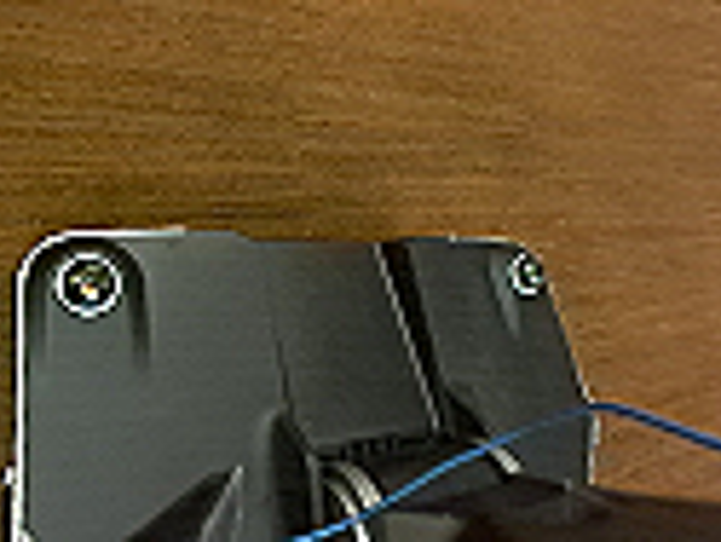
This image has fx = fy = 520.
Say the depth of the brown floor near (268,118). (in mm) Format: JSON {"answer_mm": 870}
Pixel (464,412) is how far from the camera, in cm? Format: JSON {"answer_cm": 60.1}
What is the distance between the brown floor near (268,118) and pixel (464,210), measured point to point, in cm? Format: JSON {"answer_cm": 35.9}
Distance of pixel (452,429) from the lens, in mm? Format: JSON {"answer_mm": 592}
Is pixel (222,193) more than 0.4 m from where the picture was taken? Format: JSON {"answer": true}
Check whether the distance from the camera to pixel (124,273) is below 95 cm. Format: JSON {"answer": true}
